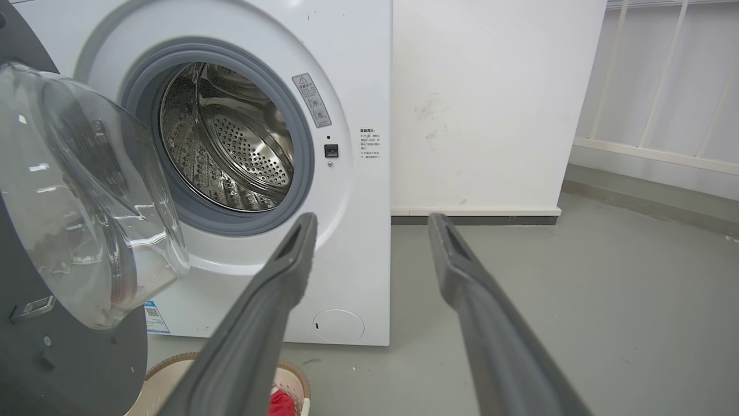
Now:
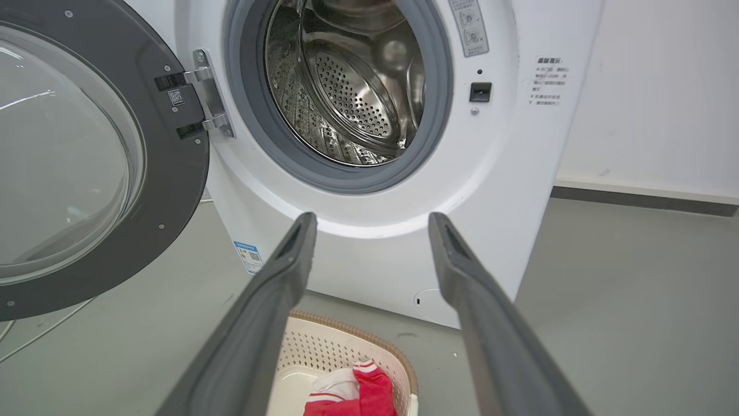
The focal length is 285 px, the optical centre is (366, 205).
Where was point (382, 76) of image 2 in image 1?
[275, 135]
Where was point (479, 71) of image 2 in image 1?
[328, 137]
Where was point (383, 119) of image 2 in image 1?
[281, 170]
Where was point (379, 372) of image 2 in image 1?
[280, 394]
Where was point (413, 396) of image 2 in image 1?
[306, 399]
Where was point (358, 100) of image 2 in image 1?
[256, 155]
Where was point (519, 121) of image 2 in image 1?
[358, 169]
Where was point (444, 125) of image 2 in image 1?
[311, 174]
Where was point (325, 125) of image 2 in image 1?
[226, 177]
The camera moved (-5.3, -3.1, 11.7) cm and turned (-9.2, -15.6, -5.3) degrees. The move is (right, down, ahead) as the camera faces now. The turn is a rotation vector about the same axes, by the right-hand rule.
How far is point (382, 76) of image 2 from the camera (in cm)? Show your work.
Match in image 1: (275, 135)
Lens distortion: small
Corrected for the turn = (275, 135) rotated by (9.2, 15.6, 5.3) degrees = (362, 84)
Parallax in x = 362 - 382 = -20 px
Pixels from centre = 362 - 366 = -4 px
Depth = (focal length * move right - pixels from centre * move ahead) / parallax = (285 * (-5.3) - (-4) * 11.7) / (-20) = (-1510.5 - (-46.8)) / (-20) = -1463.7 / (-20) = 73.2 cm
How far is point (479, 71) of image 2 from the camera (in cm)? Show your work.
Match in image 1: (328, 137)
Lens distortion: small
Corrected for the turn = (328, 137) rotated by (9.2, 15.6, 5.3) degrees = (415, 86)
Parallax in x = 415 - 479 = -64 px
Pixels from centre = 415 - 366 = 49 px
Depth = (focal length * move right - pixels from centre * move ahead) / parallax = (285 * (-5.3) - 49 * 11.7) / (-64) = (-1510.5 - 573.3) / (-64) = -2083.8 / (-64) = 32.6 cm
